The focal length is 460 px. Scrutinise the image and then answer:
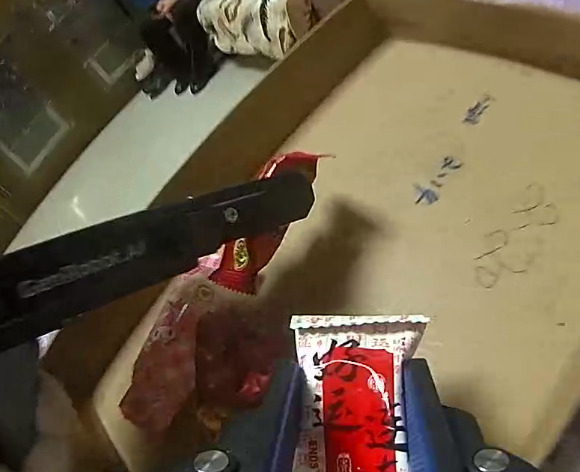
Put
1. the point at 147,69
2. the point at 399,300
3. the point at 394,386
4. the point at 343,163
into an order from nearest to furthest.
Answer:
the point at 394,386
the point at 399,300
the point at 343,163
the point at 147,69

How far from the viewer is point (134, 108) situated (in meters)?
2.70

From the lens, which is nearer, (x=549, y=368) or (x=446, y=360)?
(x=549, y=368)

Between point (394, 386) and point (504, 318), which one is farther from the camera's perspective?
point (504, 318)

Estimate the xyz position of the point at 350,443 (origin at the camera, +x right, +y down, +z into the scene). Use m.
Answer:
(0.013, 0.049, 0.099)

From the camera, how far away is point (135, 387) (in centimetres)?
18.8

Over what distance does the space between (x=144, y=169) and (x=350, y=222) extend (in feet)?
6.72

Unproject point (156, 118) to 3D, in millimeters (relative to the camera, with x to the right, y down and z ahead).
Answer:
(-735, -633, 2381)

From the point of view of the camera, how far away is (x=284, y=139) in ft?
0.86

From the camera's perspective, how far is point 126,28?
8.687 feet

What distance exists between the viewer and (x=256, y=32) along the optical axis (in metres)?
1.69

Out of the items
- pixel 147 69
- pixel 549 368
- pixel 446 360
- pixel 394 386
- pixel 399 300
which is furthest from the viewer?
pixel 147 69

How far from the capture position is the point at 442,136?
0.676 feet

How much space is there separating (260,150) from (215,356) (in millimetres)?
126

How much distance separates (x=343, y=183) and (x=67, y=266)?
152mm

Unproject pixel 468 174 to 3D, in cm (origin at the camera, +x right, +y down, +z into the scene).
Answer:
(7.6, -2.7, 18.7)

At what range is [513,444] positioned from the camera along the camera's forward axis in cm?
12.4

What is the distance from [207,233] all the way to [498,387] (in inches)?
4.19

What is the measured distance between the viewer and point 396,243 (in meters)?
0.19

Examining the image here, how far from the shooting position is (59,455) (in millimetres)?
129

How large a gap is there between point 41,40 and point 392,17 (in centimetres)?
284.5

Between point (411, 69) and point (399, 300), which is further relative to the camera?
point (411, 69)

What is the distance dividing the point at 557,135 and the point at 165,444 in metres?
0.23
